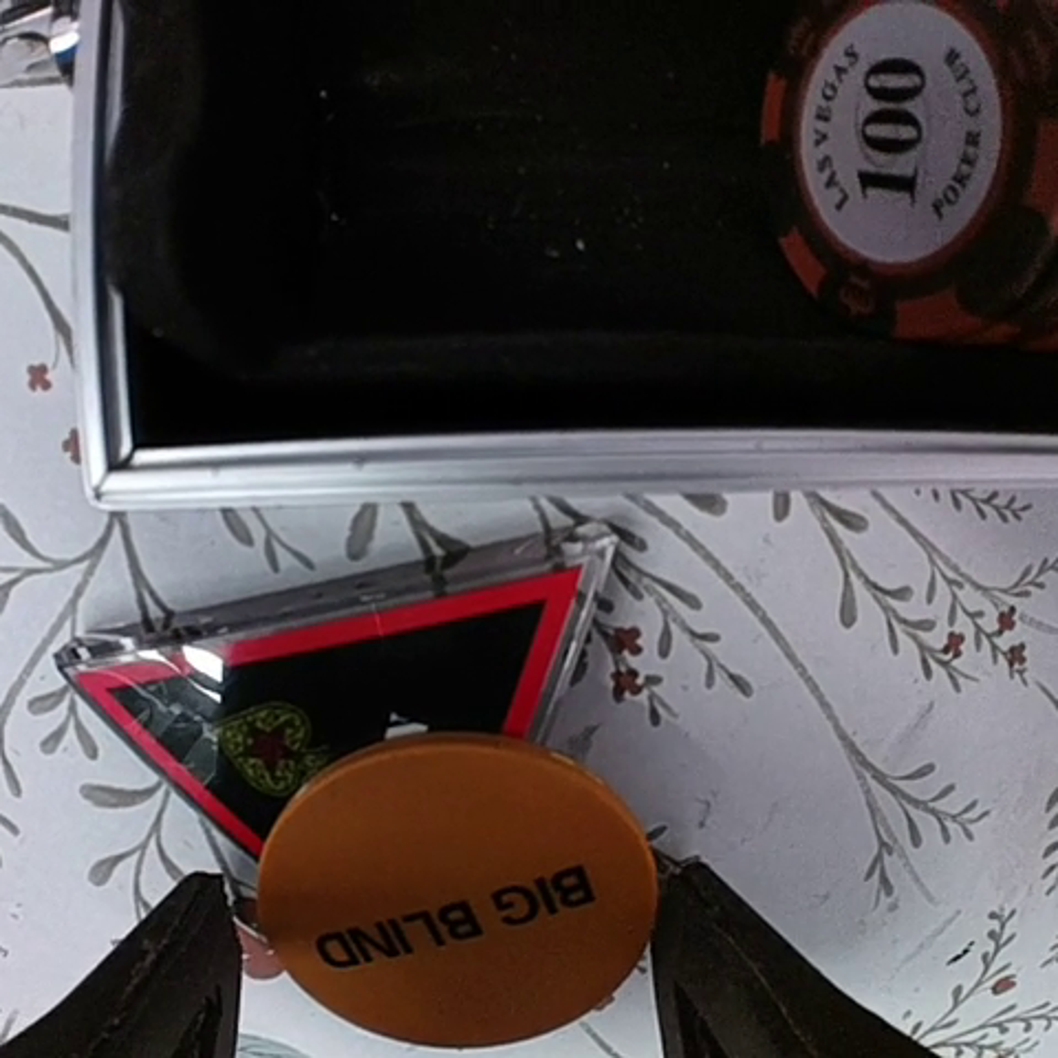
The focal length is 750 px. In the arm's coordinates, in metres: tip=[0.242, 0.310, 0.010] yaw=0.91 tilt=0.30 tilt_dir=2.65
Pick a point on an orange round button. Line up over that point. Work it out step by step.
Orange round button: pixel (459, 882)
Where the gripper would land: (445, 908)
Offset right in the image ≈ 0.002 m
Offset up in the image ≈ 0.013 m
Image right, in the arm's axes = (cos(yaw), sin(yaw)) = (cos(0.91), sin(0.91)) = (0.614, 0.790)
Image up, in the arm's axes = (-sin(yaw), cos(yaw)) = (-0.790, 0.614)
Move = offset right × image right + offset up × image up = 0.002 × (0.614, 0.790) + 0.013 × (-0.790, 0.614) = (-0.009, 0.010) m
Target = tip + move = (0.242, 0.310) + (-0.009, 0.010) = (0.233, 0.320) m
Distance to move = √((-0.009)² + 0.010²) = 0.013 m
Already lined up (within 0.02 m)? 0.013 < 0.02, so yes
